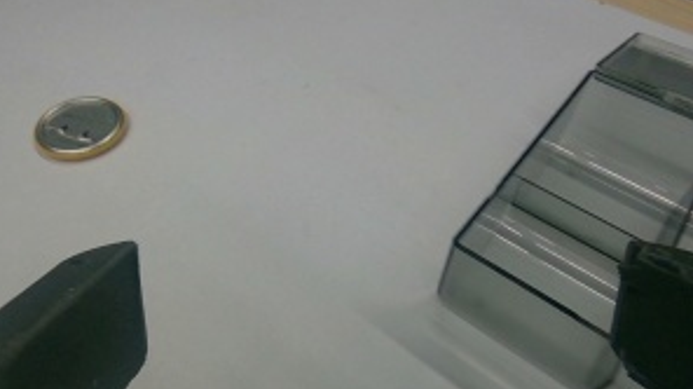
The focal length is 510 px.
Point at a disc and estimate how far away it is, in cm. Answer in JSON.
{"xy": [78, 127], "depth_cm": 25.3}
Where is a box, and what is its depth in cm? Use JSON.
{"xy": [654, 183], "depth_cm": 23.6}
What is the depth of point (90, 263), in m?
0.078
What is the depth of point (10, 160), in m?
0.242
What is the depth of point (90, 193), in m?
0.231
